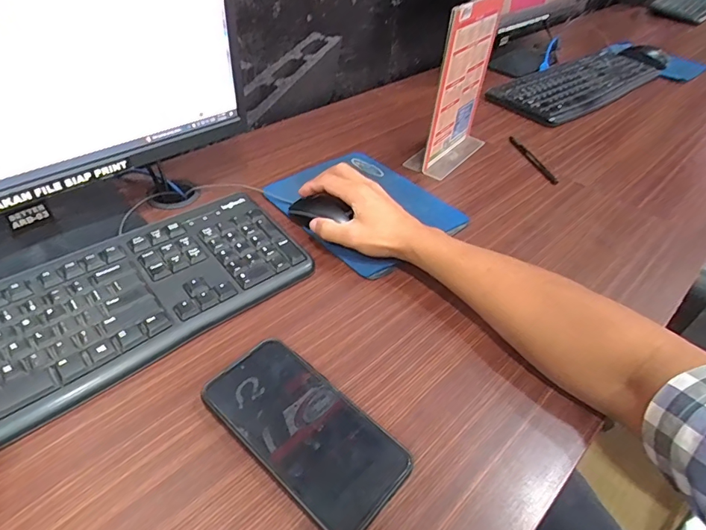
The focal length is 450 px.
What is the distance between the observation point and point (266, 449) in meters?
0.33

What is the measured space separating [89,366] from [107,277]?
9.5cm

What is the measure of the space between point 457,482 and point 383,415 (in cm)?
7.2

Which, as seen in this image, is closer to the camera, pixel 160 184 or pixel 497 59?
pixel 160 184

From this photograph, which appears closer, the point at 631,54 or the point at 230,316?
the point at 230,316

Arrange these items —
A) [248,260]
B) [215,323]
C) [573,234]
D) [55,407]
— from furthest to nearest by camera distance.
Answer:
[573,234] → [248,260] → [215,323] → [55,407]

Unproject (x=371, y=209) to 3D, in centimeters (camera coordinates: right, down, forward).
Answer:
(1.9, -5.8, 47.5)

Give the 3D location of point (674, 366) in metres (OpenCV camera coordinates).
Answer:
(0.236, 0.074, 0.332)

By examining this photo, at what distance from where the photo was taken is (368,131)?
730 mm

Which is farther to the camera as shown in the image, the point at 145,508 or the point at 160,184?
the point at 160,184

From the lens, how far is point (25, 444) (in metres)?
0.33

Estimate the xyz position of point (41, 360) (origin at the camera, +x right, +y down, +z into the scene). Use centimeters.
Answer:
(-25.0, 7.6, 36.3)

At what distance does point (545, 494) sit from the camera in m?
0.33

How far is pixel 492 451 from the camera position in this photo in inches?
13.82

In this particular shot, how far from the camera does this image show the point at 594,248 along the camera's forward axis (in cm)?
55.7

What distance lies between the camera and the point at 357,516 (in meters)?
0.30

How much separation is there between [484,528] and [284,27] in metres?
0.69

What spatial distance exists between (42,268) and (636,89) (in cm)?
114.4

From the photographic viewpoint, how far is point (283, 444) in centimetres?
33.5

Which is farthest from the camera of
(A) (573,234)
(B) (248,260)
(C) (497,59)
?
(C) (497,59)

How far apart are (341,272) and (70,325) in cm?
25.5

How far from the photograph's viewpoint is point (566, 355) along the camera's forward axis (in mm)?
372

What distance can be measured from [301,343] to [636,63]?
1.20 meters
